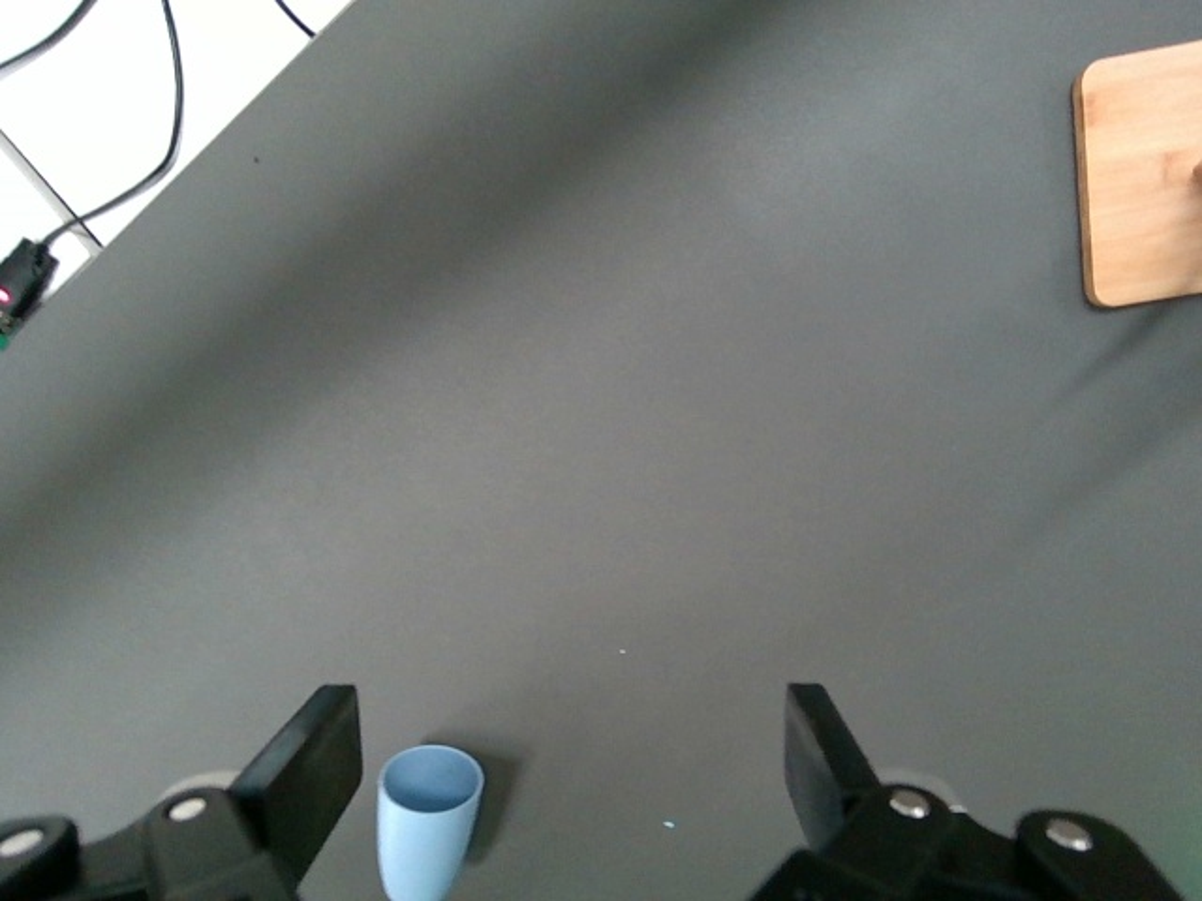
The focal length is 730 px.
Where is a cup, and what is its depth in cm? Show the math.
Position in the image: (429, 821)
Endpoints: (376, 823), (476, 823)
Span in the image = 476 − 376 = 100 px
True span ≈ 7.3 cm
Distance from the camera = focal length × true span ÷ span in the image = 730 × 7.3 ÷ 100 = 53.3 cm
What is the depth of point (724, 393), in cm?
53.5
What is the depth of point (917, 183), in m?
0.499
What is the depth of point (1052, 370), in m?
0.513
